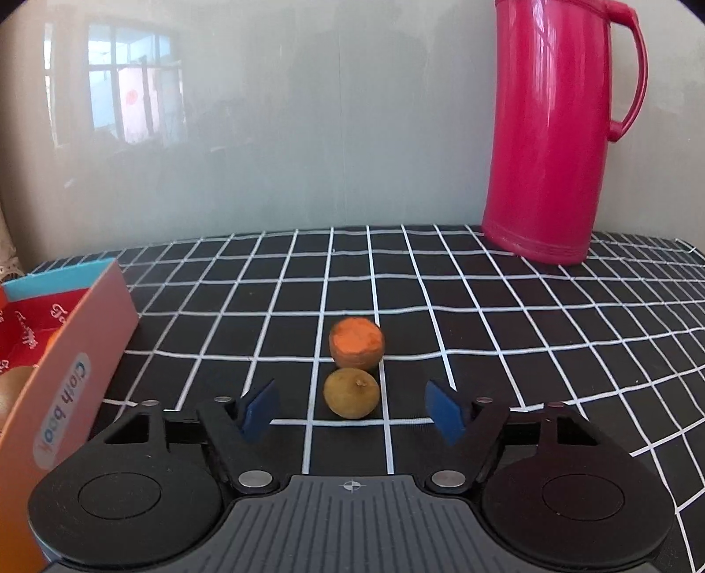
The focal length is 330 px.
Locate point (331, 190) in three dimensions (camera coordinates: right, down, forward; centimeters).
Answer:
(-2.5, -13.4, 37.4)

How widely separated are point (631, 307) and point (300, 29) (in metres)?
0.443

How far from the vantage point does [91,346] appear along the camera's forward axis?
156 mm

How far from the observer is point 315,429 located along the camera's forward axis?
156mm

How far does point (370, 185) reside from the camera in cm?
37.2

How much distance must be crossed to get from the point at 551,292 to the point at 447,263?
100 mm

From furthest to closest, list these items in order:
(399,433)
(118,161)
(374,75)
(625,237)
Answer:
(625,237)
(118,161)
(374,75)
(399,433)

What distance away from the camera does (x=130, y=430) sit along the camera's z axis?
0.251ft

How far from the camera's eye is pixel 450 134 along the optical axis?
33.6 centimetres

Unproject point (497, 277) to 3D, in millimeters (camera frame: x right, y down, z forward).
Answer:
(128, -24, 272)

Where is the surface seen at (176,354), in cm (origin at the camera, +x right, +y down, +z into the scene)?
(-11.9, 3.4, 20.0)

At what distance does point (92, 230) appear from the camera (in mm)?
380

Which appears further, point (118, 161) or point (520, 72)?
point (118, 161)

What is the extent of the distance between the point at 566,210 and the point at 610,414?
0.678 feet

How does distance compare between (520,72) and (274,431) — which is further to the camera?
(520,72)

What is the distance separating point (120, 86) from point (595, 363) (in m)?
0.576

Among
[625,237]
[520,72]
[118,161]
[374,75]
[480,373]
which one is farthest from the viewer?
[625,237]

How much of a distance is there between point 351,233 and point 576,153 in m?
0.251

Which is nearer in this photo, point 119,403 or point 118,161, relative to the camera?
point 119,403

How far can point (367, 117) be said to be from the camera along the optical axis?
328 mm

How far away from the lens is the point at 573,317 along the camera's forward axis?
8.70 inches

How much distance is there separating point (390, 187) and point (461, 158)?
3.72 inches

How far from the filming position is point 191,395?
172mm
